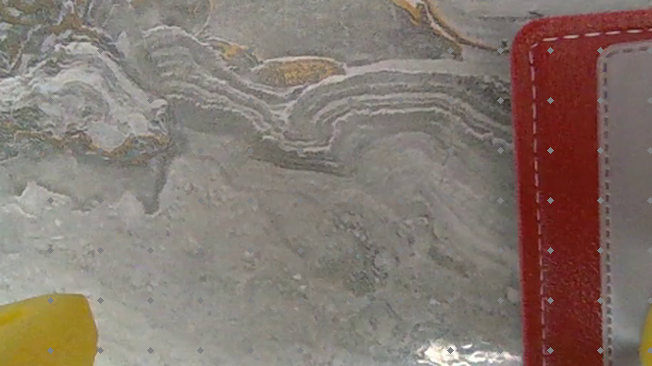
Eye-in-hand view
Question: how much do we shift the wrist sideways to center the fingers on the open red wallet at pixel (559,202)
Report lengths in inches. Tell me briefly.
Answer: Approximately 1.3 in to the right.

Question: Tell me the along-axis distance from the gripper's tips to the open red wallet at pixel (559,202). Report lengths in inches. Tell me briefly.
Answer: Approximately 0.4 in.

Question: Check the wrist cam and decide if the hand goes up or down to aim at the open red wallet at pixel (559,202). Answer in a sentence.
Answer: Go up to aim at the open red wallet at pixel (559,202).

